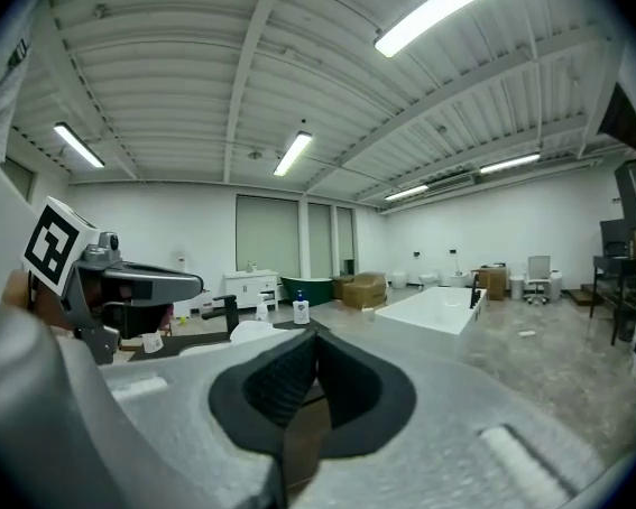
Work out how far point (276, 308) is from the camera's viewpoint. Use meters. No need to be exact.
3.3 m
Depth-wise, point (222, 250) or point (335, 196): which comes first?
point (222, 250)
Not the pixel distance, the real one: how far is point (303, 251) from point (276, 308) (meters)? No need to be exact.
1.5 m
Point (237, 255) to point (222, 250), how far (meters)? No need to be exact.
0.3 m
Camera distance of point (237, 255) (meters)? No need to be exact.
3.5 m
